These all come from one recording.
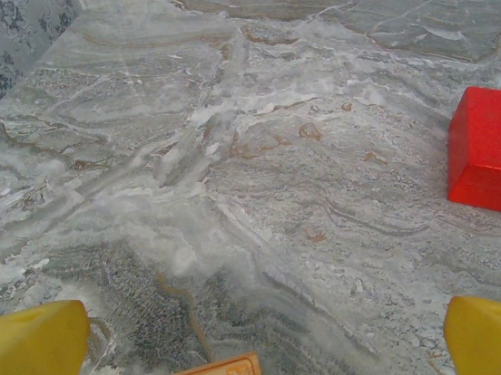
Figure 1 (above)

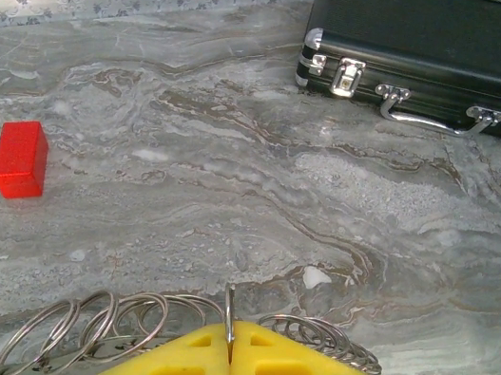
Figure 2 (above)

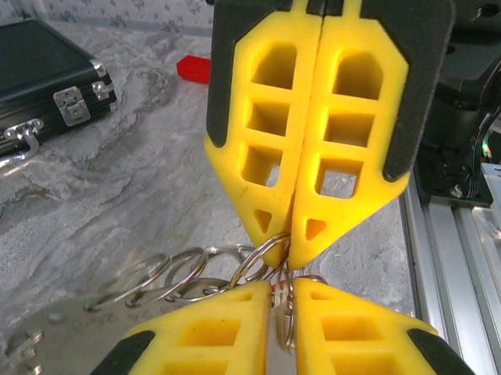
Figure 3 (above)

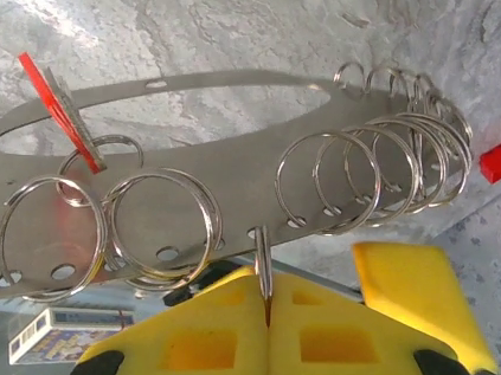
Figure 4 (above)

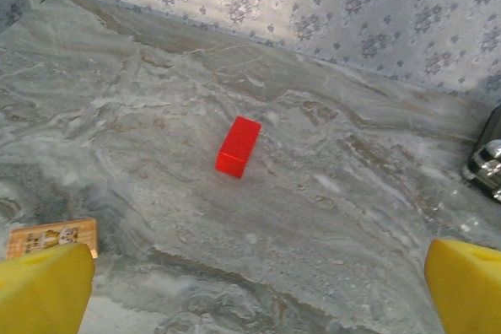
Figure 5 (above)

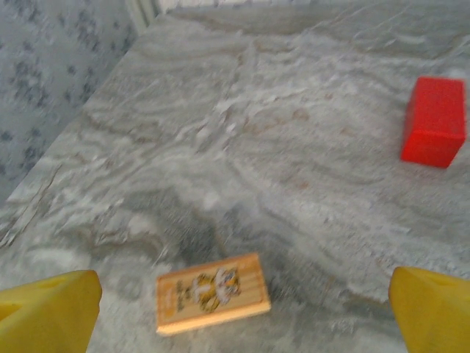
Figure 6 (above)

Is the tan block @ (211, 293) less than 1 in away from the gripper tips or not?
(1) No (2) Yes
1

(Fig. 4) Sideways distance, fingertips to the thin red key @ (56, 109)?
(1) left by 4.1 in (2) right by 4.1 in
1

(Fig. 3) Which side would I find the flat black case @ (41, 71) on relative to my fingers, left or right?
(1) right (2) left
2

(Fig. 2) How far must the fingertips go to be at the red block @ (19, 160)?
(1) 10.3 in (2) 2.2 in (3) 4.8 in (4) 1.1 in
1

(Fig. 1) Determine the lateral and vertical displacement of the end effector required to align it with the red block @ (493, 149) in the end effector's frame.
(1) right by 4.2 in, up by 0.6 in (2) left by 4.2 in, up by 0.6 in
1

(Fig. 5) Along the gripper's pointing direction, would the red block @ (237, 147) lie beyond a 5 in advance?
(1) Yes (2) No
1

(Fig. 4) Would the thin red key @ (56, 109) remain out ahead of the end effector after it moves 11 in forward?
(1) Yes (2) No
2

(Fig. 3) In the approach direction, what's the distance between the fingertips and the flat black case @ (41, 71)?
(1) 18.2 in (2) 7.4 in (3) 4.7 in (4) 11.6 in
4

